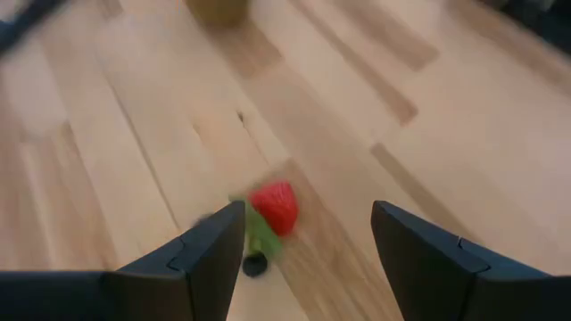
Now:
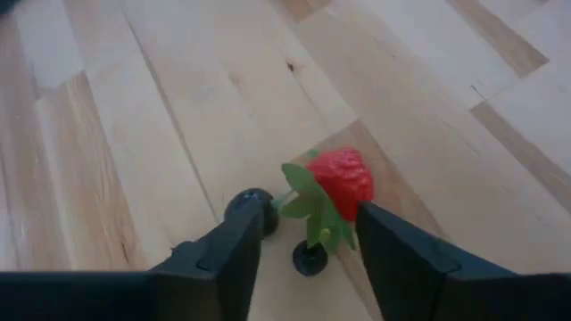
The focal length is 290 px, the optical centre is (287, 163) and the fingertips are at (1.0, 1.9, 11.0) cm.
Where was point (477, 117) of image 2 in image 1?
[375, 155]
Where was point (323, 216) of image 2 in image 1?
[260, 231]
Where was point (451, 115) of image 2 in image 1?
[357, 154]
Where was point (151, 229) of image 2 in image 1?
[128, 248]
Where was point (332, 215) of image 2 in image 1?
[267, 230]
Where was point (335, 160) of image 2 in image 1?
[268, 190]
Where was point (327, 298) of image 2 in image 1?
[269, 294]
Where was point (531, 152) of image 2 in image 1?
[409, 180]
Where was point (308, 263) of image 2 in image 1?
[252, 267]
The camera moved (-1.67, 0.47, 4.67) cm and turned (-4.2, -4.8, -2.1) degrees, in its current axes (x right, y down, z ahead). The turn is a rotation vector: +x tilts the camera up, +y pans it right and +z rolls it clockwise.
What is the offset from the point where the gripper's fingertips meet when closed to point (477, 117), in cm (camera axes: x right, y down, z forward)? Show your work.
Same point in image 1: (375, 155)
Lens distortion: small
Corrected for the turn = (375, 155) rotated by (4.2, 4.8, 2.1) degrees = (403, 137)
Disparity in x = 403 - 477 = -74 px
Pixels from centre = 403 - 287 = 116 px
Depth = (focal length × move right - pixels from centre × move ahead) / disparity = (290 × (-1.67) - 116 × 4.67) / (-74) = (-484.3 - 541.72) / (-74) = -1026.02 / (-74) = 13.9 cm
Right of the camera ≈ 9.3 cm
Down from the camera ≈ -2.2 cm
From the fingertips = (right, down, depth) - fingertips = (9.3, -2.2, 13.9) - (1.0, 1.9, 11.0) = (8.3, -4.1, 2.9) cm
Would closing now pinch that exact spot? no
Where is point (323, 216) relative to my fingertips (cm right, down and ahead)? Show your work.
Same point in image 1: (260, 231)
Lens distortion: small
Corrected for the turn = (260, 231) rotated by (4.2, 4.8, 2.1) degrees = (283, 208)
Disparity in x = 283 - 323 = -40 px
Pixels from centre = 283 - 287 = -4 px
Depth = (focal length × move right - pixels from centre × move ahead) / disparity = (290 × (-1.67) - (-4) × 4.67) / (-40) = (-484.3 - (-18.68)) / (-40) = -465.62 / (-40) = 11.6 cm
Right of the camera = (x - centre x) × depth / focal length = (323 - 287) × 11.6 / 290 = 1.4 cm
Down from the camera = (y - centre y) × depth / focal length = (216 - 163) × 11.6 / 290 = 2.1 cm
From the fingertips = (right, down, depth) - fingertips = (1.4, 2.1, 11.6) - (1.0, 1.9, 11.0) = (0.4, 0.2, 0.6) cm
Would closing now pinch that exact spot? maybe
